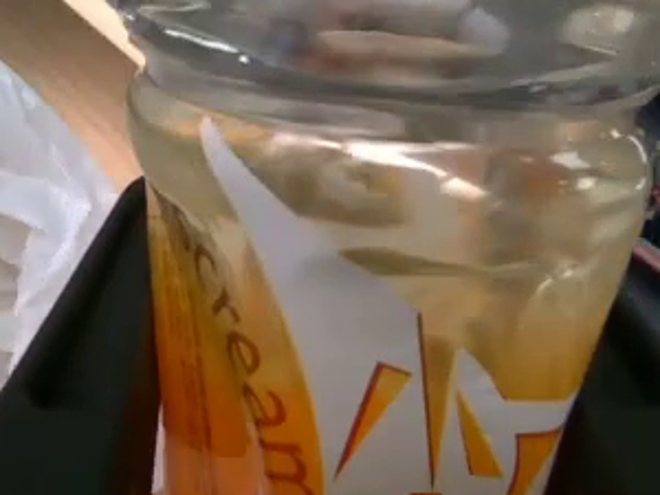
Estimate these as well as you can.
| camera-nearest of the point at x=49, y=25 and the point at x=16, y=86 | The point at x=16, y=86. |
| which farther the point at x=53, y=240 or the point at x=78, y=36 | The point at x=78, y=36. |
